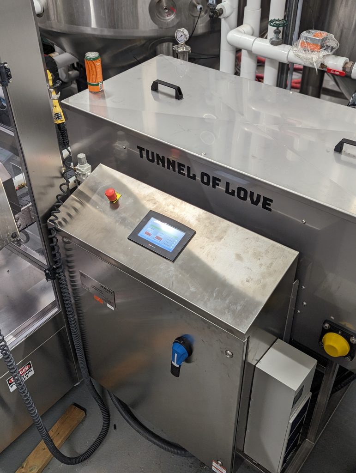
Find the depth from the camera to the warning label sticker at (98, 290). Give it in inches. 94.0 in.
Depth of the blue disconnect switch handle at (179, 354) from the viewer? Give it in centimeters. 217.2 cm.
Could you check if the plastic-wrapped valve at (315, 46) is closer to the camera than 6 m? Yes.
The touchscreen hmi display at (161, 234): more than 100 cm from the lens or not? Yes.
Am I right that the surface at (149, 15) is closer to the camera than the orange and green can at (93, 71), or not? No.
